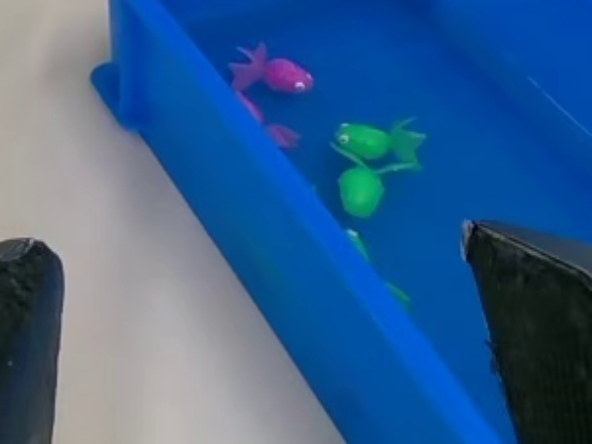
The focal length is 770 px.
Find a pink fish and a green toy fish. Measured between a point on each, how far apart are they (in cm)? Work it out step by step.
Pink fish: at (286, 77), depth ~ 36.0 cm
Green toy fish: at (364, 142), depth ~ 33.8 cm
Offset across the image ~ 4.6 cm
Depth offset = 36.0 - 33.8 = 2.2 cm
Distance = sqrt(offset across the image**2 + depth offset**2) = sqrt(4.6**2 + 2.2**2) = 5.1 cm
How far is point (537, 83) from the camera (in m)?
0.369
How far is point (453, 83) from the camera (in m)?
0.388
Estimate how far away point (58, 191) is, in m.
0.342
